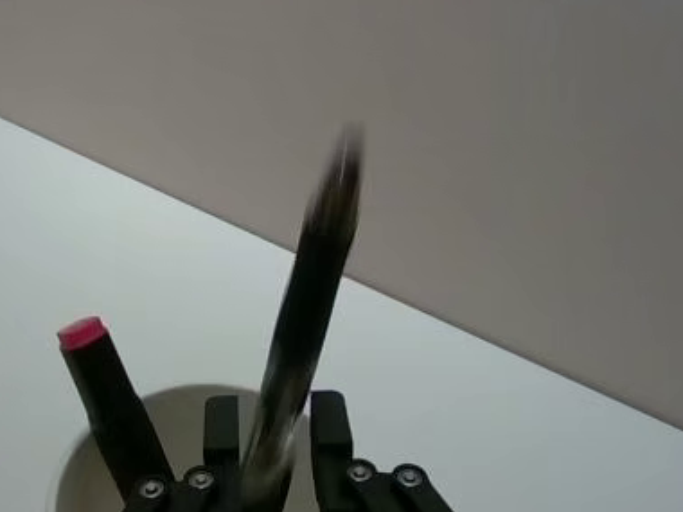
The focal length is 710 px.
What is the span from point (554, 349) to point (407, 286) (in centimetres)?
9.7

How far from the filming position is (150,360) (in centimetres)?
40.8

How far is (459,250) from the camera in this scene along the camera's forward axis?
17.43 inches

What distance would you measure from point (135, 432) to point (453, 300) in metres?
0.286

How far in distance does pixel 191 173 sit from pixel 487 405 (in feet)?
0.908

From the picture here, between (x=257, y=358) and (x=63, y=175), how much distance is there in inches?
10.21

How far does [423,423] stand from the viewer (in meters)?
0.395

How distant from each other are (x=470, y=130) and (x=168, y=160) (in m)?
0.253

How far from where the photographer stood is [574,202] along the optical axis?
38.9 centimetres

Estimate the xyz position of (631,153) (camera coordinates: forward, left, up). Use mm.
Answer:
(362, -141, 51)

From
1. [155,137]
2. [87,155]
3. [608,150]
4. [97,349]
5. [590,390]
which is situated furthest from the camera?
[87,155]

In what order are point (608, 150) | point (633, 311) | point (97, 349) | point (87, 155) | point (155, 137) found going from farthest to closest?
point (87, 155), point (155, 137), point (633, 311), point (608, 150), point (97, 349)

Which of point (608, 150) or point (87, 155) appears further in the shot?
point (87, 155)

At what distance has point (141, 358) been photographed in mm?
408

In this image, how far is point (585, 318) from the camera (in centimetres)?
41.6

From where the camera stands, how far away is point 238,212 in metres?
0.531

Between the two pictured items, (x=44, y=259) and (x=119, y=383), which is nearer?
(x=119, y=383)

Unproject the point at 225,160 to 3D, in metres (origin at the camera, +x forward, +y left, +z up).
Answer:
(0.516, 0.086, 0.071)

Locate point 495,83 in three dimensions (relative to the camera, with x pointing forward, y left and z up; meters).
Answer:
(0.383, -0.081, 0.092)

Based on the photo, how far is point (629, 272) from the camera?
15.36 inches

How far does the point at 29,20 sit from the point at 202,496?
54.0 centimetres

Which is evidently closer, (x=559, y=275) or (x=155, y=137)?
(x=559, y=275)

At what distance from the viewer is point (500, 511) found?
35.4cm
